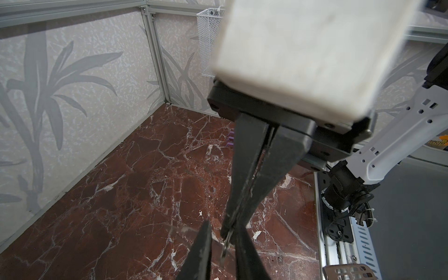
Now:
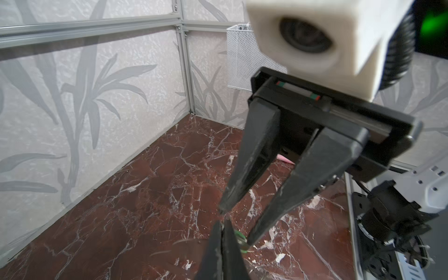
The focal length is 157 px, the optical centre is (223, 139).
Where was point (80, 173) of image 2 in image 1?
[46, 177]
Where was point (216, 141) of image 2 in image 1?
[194, 131]
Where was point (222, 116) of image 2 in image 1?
[200, 105]
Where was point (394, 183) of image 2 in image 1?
[346, 162]
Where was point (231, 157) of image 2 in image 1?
[210, 146]
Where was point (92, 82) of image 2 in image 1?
[46, 75]
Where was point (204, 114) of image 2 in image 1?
[181, 103]
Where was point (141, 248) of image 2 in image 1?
[124, 245]
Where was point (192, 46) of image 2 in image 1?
[162, 30]
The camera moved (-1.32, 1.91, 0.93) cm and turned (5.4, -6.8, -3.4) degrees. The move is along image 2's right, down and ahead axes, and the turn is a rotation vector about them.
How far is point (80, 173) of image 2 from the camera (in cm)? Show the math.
In image 1: (46, 177)
Lens distortion: small
Without the rotation = (46, 177) rotated by (-5.4, 6.8, 3.4) degrees = (78, 179)
Parallax in y = 179 − 173 = 6 px, too small to triangulate
Depth ≈ 48.3 cm
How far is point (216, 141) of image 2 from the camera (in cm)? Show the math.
In image 1: (194, 131)
Lens distortion: small
Without the rotation = (194, 131) rotated by (-5.4, 6.8, 3.4) degrees = (213, 145)
Parallax in y = 145 − 141 = 4 px, too small to triangulate
Depth ≈ 66.5 cm
